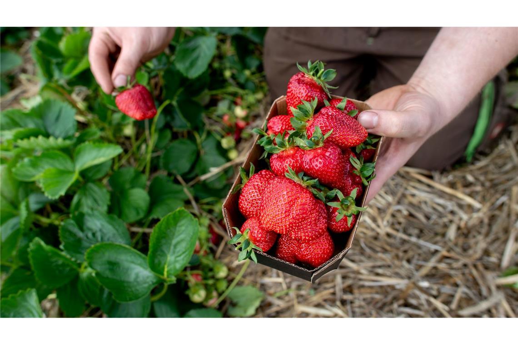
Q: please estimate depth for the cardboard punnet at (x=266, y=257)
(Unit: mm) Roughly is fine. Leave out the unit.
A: 467
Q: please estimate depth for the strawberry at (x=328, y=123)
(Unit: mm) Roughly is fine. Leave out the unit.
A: 461
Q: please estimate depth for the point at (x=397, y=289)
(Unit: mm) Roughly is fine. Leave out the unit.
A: 693
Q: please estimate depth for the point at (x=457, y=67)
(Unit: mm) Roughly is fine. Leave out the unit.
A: 607
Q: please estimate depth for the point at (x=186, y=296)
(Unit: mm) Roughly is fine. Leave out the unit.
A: 668
